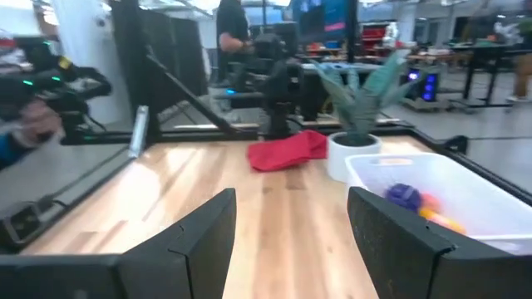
Find the gripper displacement, left-right and up-down in the camera view, that aligns it with the white bin at pixel [492, 214].
[A] left: 252mm, up: 123mm
[B] left: 252mm, down: 123mm
[C] right: 252mm, up: 123mm
[D] right: 252mm, down: 123mm
[D]
Going 100mm along the direction the fingers point: short of the white bin at pixel [492, 214] still?
[A] No
[B] Yes
[B]
How far must the jaws travel forward to reach the level of the potted plant at pixel [359, 100]?
[A] 216mm
[B] 354mm
[C] 581mm
[D] 131mm
[B]
Relative to my fingertips, how far to the side is the potted plant at pixel [359, 100]?
[A] right: 143mm
[B] left: 143mm
[A]
